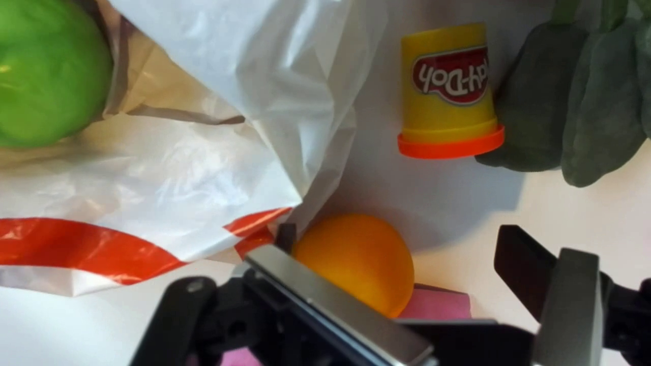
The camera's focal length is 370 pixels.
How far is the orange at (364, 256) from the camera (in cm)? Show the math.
Real span ≈ 6.9 cm
Edges: (316, 225), (413, 287)
Span in pixels = √((413 - 316)² + (287 - 225)²) = 115 px
Depth = focal length · real span / span in pixels = 370 · 6.9 / 115 = 22.2 cm
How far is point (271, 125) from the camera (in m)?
0.130
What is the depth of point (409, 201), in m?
0.241
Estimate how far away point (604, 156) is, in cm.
18.3
